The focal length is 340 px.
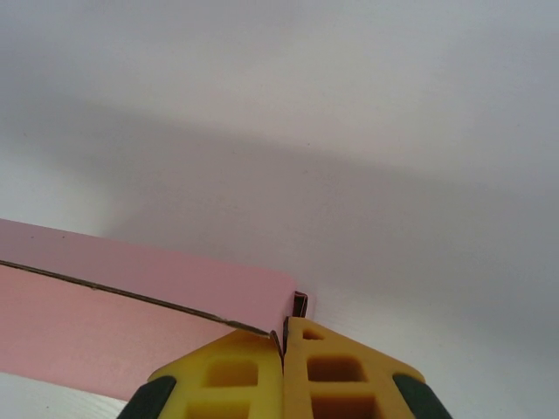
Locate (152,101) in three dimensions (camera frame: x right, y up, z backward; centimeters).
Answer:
(-9.2, 7.7, -24.2)

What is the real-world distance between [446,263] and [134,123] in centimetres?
22.3

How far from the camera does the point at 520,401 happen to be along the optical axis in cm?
17.4

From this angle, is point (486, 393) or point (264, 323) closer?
point (264, 323)

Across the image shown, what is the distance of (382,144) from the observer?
8.34 inches

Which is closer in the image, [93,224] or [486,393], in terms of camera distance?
[486,393]

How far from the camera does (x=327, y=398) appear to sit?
59mm

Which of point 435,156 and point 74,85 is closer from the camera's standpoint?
point 435,156

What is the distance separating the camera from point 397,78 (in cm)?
22.0

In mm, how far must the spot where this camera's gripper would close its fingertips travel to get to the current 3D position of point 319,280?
109

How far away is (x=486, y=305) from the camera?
0.185 m

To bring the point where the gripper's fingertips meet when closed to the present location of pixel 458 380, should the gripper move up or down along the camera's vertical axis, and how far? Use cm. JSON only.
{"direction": "down", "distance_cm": 5.5}

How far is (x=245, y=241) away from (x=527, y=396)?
171 millimetres

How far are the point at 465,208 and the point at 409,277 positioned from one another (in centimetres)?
5.2

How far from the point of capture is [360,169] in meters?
0.211

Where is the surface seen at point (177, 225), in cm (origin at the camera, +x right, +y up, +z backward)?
(-6.7, -1.1, -22.0)

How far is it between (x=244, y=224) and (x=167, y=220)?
0.169 feet

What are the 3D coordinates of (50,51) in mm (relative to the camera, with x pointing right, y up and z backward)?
(-181, 123, -264)

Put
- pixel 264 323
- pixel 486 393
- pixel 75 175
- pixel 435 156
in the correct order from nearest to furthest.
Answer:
pixel 264 323 < pixel 486 393 < pixel 435 156 < pixel 75 175

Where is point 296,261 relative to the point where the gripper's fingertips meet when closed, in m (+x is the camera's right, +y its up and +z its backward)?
(0.008, 0.004, -0.111)

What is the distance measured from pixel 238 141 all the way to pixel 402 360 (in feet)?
0.537

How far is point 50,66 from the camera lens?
261 millimetres

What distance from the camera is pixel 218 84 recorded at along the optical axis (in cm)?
23.7

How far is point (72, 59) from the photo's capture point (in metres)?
0.260

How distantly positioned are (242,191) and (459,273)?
0.137 metres

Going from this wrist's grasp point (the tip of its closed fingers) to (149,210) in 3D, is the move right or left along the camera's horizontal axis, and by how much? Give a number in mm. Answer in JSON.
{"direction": "left", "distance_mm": 88}

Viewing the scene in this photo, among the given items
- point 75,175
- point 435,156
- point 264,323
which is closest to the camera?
point 264,323
